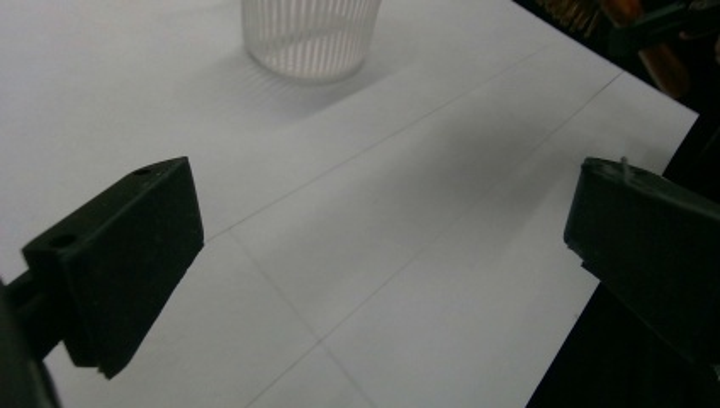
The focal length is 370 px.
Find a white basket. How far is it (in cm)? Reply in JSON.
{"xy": [308, 36], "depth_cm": 30.1}
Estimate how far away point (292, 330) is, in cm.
21.1
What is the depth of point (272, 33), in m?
0.305
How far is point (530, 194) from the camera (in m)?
0.323
